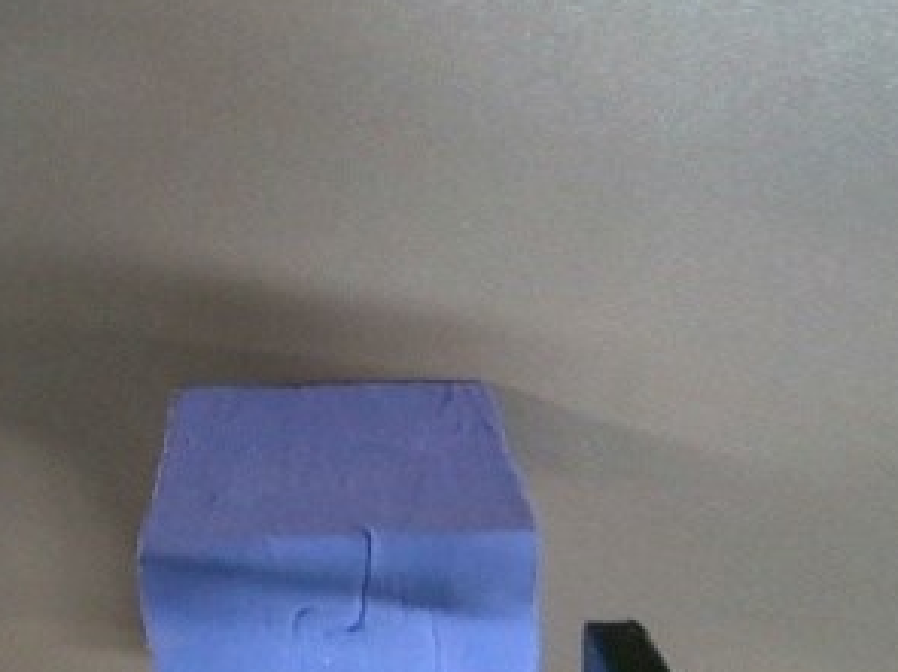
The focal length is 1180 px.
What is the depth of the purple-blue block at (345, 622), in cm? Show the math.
Physical span ≈ 6.0 cm
Endpoints: (148, 629), (535, 616)
Span in pixels = sqrt((535 - 148)^2 + (629 - 616)^2) = 387 px
Distance from the camera = focal length * physical span / span in pixels = 1180 * 6.0 / 387 = 18.3 cm
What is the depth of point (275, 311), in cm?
22.8
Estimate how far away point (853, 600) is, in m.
0.239
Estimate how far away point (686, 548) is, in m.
0.238
